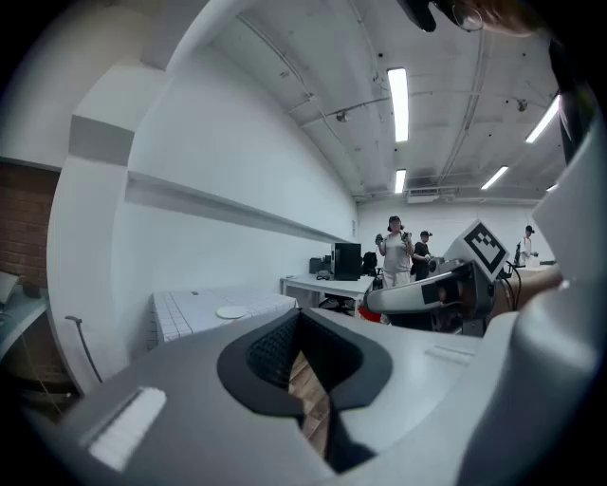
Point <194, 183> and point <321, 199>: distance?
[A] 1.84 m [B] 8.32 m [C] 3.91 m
[A] 1.84 m
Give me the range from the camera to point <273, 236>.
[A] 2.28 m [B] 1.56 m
[B] 1.56 m
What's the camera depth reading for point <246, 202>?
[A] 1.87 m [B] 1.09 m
[B] 1.09 m
